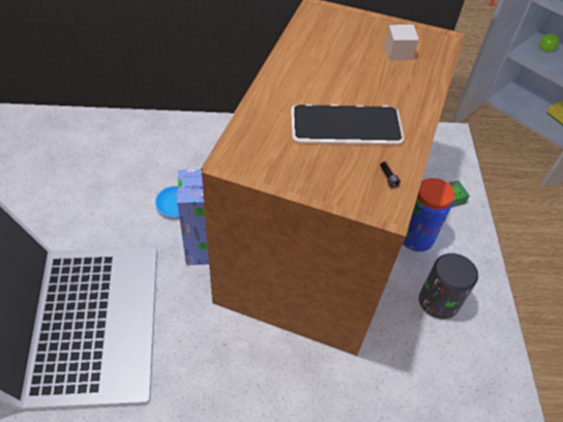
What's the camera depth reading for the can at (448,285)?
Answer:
0.944 m.
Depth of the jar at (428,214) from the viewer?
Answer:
1.019 m.
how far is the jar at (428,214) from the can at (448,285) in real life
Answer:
0.139 m.
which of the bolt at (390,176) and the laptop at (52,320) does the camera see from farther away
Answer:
The laptop.
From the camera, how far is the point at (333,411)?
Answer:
0.912 m.
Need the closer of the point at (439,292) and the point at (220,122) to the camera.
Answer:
The point at (439,292).
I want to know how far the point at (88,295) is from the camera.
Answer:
0.999 m.
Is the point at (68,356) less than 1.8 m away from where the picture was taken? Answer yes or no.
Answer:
Yes.
